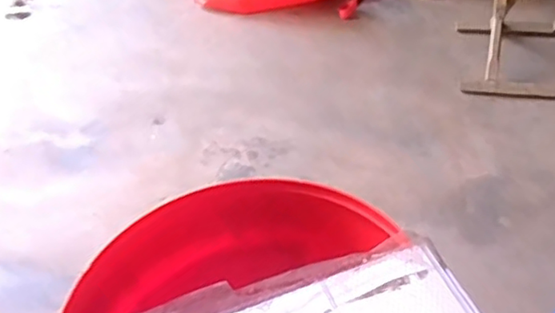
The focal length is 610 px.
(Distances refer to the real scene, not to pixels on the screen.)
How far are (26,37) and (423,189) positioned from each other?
0.971m

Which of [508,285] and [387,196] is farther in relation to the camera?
[387,196]

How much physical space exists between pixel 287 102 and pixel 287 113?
0.117 feet

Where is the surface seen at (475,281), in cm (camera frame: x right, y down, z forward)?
(29.9, 18.8, 88.8)

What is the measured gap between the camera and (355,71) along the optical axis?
128.1cm

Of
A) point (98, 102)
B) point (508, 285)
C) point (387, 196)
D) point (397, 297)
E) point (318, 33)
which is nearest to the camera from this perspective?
point (397, 297)

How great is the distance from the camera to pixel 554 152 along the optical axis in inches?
40.79

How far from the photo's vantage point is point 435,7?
144.6 centimetres

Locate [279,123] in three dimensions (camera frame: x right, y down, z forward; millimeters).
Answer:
(5, -64, 1182)

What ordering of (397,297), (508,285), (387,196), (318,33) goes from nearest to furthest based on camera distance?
1. (397,297)
2. (508,285)
3. (387,196)
4. (318,33)

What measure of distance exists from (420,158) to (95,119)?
2.067 ft

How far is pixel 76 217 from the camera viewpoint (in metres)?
1.033

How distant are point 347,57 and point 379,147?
28.9 cm

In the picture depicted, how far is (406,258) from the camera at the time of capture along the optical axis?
473mm

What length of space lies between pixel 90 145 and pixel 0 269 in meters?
0.282

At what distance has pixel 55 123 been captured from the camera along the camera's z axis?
122.3 cm

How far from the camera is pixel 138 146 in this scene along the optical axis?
45.46 inches

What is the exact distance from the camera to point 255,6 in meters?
1.453

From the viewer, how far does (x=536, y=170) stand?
1014mm

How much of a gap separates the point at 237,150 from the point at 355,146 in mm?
216

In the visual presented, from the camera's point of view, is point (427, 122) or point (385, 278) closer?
point (385, 278)

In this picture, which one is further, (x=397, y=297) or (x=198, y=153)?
(x=198, y=153)

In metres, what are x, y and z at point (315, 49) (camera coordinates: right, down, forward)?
(0.087, -0.237, 1.351)
